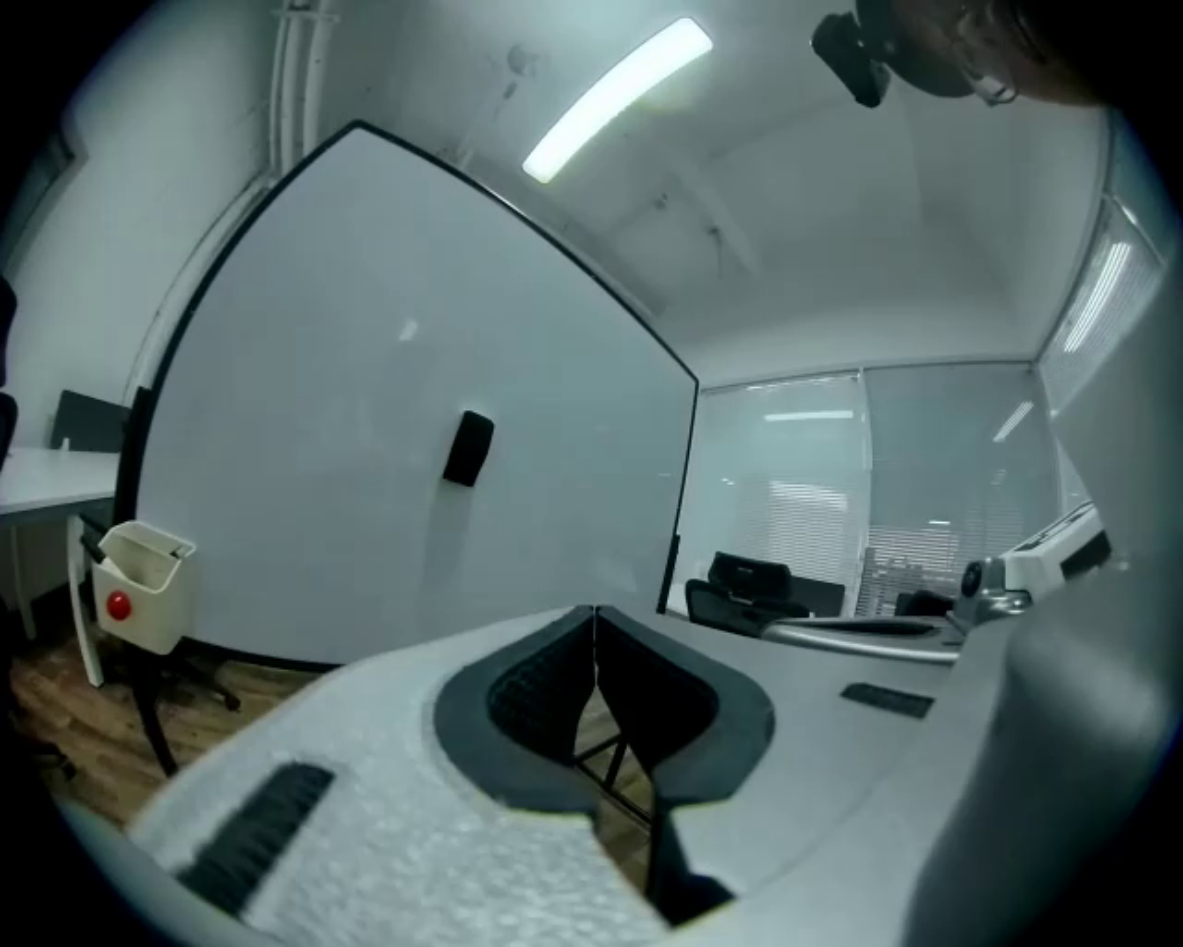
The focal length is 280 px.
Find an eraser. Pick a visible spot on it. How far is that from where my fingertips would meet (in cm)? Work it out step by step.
Where the fingertips would meet: pixel (611, 599), depth ≈ 11.0 cm
Eraser: pixel (470, 446), depth ≈ 39.2 cm
Ahead = object depth − fingertip depth = 39.2 − 11.0 = 28.2 cm
Right of the fingertips ≈ -18.7 cm
Down from the fingertips ≈ -9.0 cm
Straight-line distance = √(ahead² + right² + down²) = √(28.2² + (-18.7)² + (-9.0)²) = 35.0 cm
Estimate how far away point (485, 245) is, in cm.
40.3
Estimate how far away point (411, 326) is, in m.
0.34
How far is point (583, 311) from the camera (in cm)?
56.7
